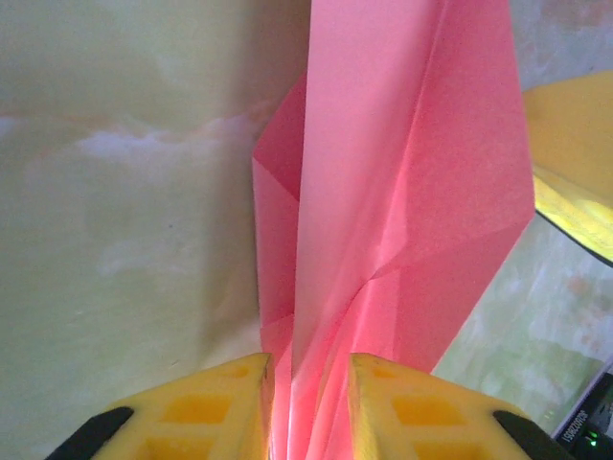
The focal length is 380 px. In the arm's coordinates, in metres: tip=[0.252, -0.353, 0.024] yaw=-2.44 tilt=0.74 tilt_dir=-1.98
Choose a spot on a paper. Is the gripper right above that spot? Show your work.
Paper: at (393, 177)
Going straight down, the gripper lands at: (301, 341)
Error right in the picture ≈ 0.032 m
Error up in the picture ≈ 0.041 m
Picture right, in the arm's axes = (cos(yaw), sin(yaw)) = (cos(-2.44), sin(-2.44)) = (-0.764, -0.645)
Picture up, in the arm's axes = (-sin(yaw), cos(yaw)) = (0.645, -0.764)
Move = error right × picture right + error up × picture up = 0.032 × (-0.764, -0.645) + 0.041 × (0.645, -0.764) = (0.002, -0.052) m
New position = tip + move = (0.252, -0.353) + (0.002, -0.052) = (0.254, -0.405) m
Distance to move = √(0.002² + (-0.052)²) = 0.052 m
Lined up (within 0.02 m)? 0.052 ≥ 0.02, so no
